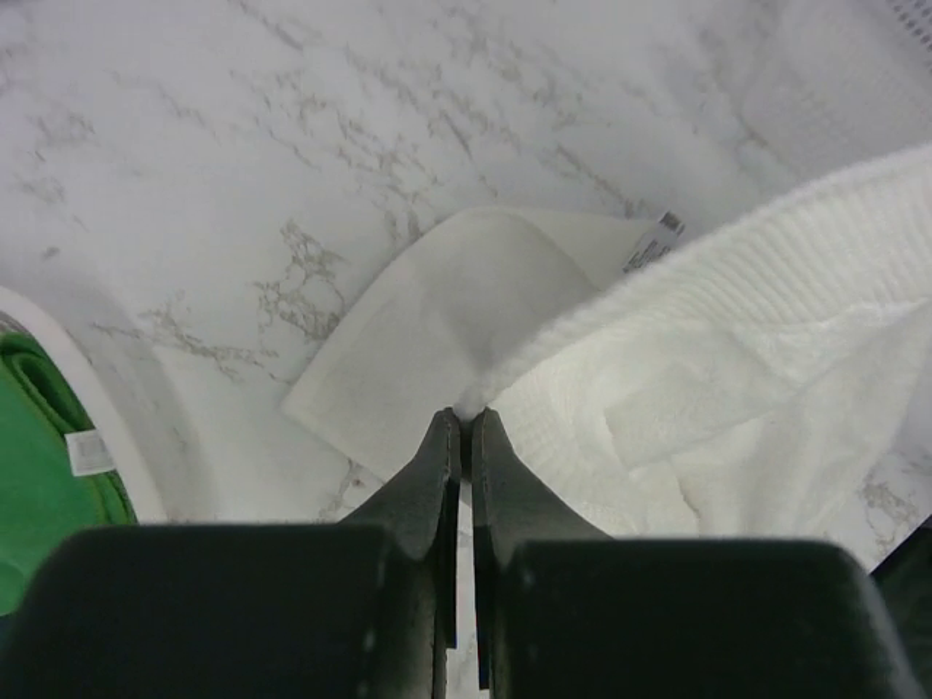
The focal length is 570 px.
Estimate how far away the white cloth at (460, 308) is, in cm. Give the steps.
Physical size: about 26.0 cm
Edges: (318, 433), (569, 214)
Apparent size = sqrt((569 - 318)^2 + (433 - 214)^2) = 333 px
Depth = focal length * physical size / apparent size = 570 * 26.0 / 333 = 44.5 cm
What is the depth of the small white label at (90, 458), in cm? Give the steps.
Physical size: about 2.4 cm
Edges: (85, 431), (94, 474)
Apparent size = sqrt((94 - 85)^2 + (474 - 431)^2) = 44 px
Depth = focal length * physical size / apparent size = 570 * 2.4 / 44 = 31.1 cm
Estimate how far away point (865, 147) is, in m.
0.559
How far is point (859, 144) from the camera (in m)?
0.557
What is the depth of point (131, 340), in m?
0.372
